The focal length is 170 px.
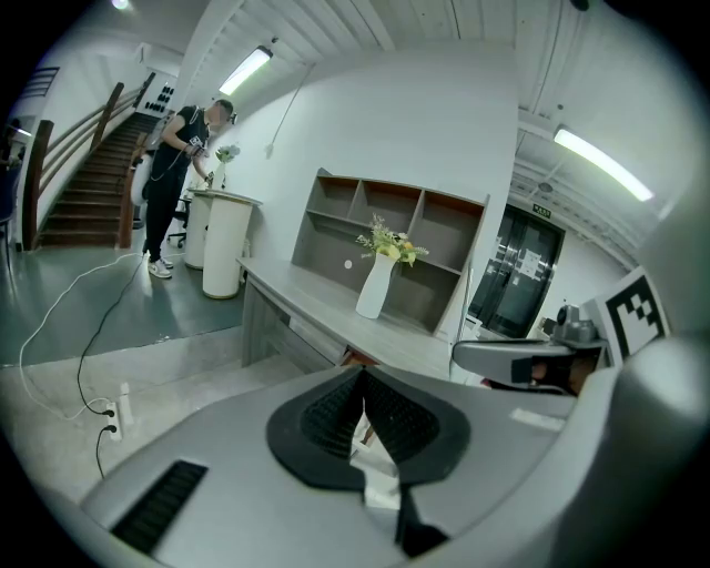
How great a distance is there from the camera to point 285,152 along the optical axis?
3.862ft

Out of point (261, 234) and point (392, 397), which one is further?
point (261, 234)

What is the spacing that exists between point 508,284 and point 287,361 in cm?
370.7

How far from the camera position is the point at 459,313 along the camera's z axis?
653mm

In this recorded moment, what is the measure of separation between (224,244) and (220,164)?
1.955 feet

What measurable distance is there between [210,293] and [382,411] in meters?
1.43

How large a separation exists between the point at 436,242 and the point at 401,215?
21.4cm

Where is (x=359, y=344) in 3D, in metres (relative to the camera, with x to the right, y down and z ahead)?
(0.008, 0.163, 0.427)

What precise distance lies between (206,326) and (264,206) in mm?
1089

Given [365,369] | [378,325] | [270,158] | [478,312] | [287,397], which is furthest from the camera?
[478,312]

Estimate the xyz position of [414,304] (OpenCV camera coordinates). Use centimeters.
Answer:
(27.1, 10.3, 76.3)

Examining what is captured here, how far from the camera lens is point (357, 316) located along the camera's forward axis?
0.59m

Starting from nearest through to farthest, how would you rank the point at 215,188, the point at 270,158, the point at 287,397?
the point at 287,397 → the point at 215,188 → the point at 270,158

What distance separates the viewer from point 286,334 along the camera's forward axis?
971 millimetres

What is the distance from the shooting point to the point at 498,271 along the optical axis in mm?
2582

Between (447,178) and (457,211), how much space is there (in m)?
0.17

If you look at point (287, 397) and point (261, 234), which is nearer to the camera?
point (287, 397)

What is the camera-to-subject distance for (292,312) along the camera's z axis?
1.924 feet

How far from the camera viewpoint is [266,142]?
1329 mm

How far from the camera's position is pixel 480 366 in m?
0.12

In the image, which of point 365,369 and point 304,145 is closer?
point 365,369

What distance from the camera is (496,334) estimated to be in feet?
8.66

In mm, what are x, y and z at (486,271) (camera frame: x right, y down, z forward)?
(2438, -219, 2691)
